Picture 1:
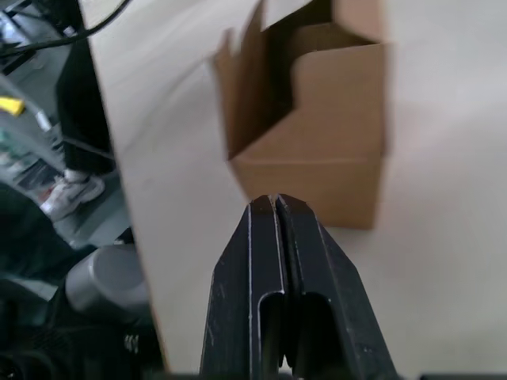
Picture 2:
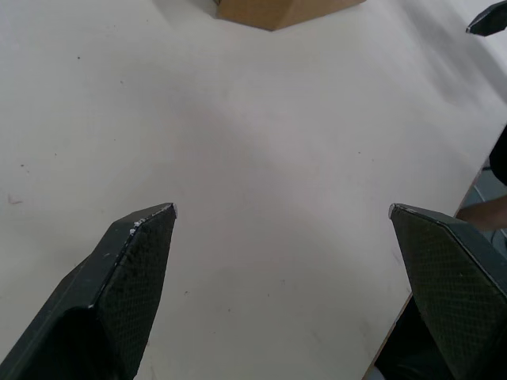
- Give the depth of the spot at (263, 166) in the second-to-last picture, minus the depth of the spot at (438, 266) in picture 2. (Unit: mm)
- 45 millimeters
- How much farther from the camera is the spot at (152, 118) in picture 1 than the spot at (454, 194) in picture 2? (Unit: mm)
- 45 millimeters
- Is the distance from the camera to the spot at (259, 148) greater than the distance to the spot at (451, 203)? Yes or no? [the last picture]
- No
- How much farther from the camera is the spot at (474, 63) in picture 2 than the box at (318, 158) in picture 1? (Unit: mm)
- 243 millimeters
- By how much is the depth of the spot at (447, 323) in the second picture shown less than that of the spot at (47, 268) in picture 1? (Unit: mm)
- 796 millimeters
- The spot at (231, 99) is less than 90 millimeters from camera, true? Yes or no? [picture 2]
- No
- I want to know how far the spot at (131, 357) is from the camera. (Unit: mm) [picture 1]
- 327 millimeters
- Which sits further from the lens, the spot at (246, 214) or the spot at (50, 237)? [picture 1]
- The spot at (50, 237)
